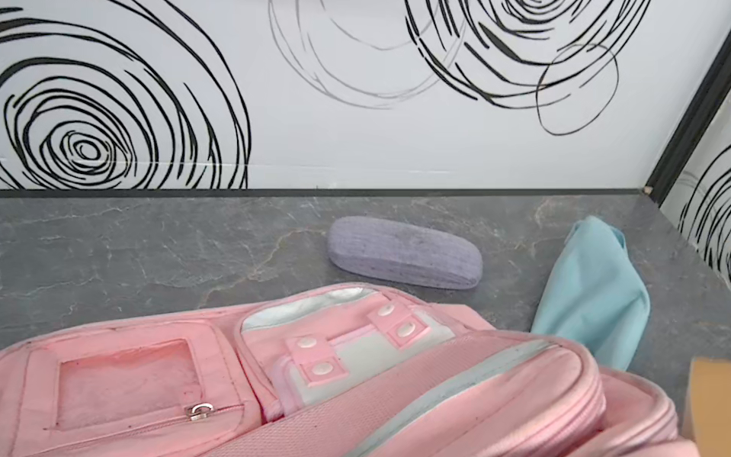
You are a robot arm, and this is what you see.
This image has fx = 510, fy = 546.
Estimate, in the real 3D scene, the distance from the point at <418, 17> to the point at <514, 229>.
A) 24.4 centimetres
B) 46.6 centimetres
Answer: A
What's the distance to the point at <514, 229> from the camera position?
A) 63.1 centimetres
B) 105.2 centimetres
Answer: A
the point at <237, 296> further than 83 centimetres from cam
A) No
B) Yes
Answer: A
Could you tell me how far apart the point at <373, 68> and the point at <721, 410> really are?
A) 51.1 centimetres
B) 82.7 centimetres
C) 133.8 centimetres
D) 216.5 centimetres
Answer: A
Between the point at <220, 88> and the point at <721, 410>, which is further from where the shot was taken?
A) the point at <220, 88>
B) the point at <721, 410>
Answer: A
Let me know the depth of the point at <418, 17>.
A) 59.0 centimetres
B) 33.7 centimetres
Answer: A
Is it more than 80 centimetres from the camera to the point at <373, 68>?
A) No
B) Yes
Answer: A
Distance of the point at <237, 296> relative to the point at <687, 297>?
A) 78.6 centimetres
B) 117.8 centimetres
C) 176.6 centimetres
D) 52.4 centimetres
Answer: D
